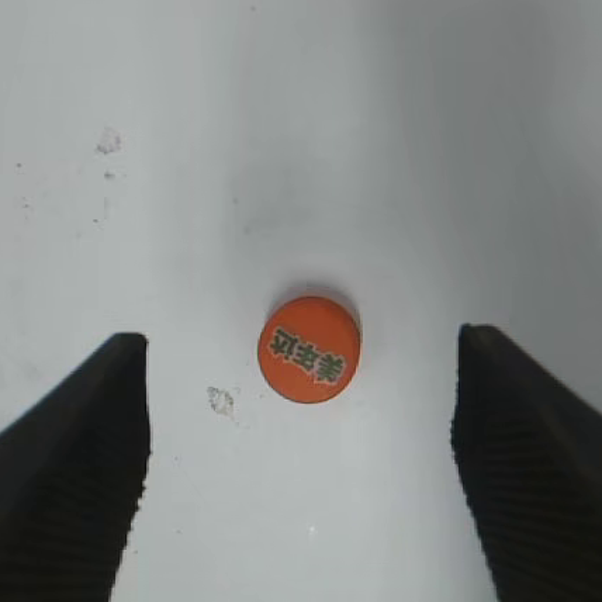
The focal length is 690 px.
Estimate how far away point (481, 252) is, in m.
0.191
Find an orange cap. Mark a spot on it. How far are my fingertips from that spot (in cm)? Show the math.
Where the fingertips would meet: pixel (303, 383), depth ≈ 12.1 cm
Orange cap: pixel (308, 352), depth ≈ 18.7 cm
Forward = object depth − fingertip depth = 18.7 − 12.1 = 6.6 cm
Right of the fingertips ≈ 0.1 cm
Down from the fingertips ≈ 0.5 cm
Distance = √(forward² + right² + down²) = √(6.6² + 0.1² + 0.5²) = 6.6 cm
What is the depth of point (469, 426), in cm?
11.2
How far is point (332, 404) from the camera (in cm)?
20.0
